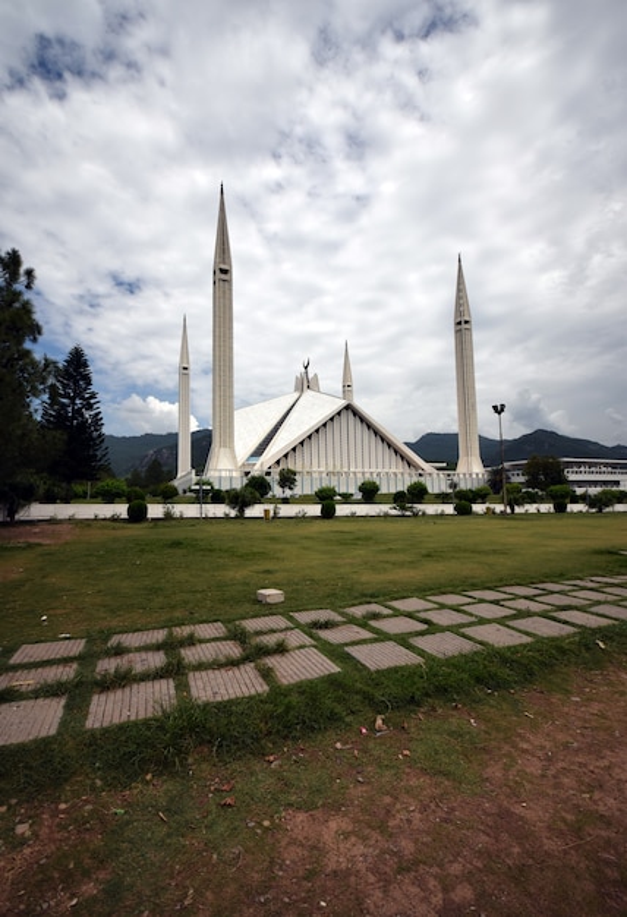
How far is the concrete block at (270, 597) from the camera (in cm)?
422.3
